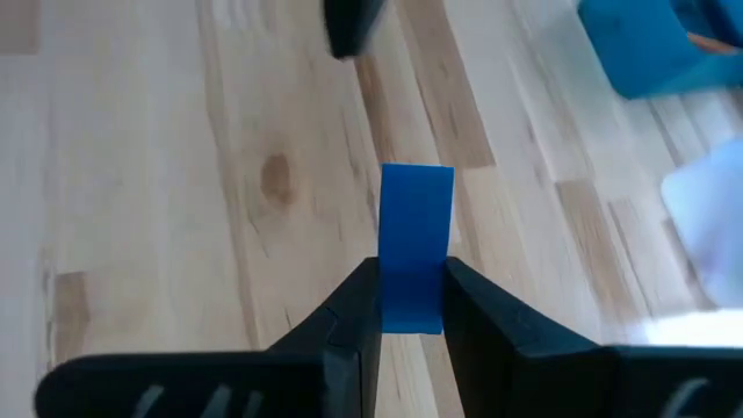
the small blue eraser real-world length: 44 millimeters
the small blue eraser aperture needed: 17 millimeters
